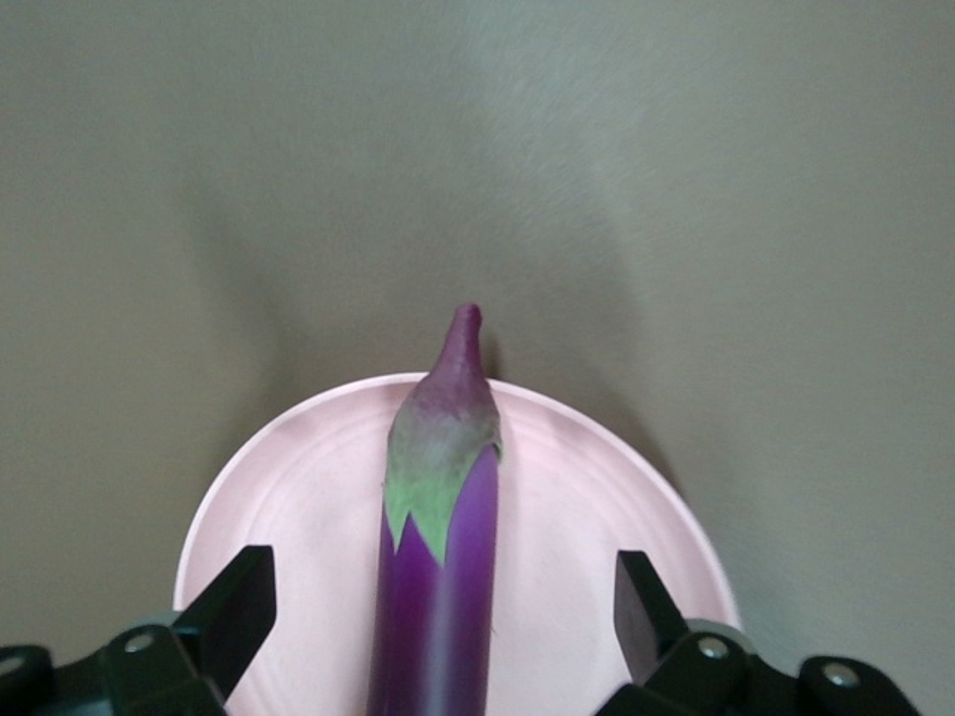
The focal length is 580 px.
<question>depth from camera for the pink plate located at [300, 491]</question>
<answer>~21.5 cm.</answer>
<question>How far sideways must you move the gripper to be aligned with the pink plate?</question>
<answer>Left 5.7 cm.</answer>
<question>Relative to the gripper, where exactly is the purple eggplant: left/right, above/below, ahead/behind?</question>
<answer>Left 0.1 cm; up 2.2 cm; back 0.5 cm.</answer>
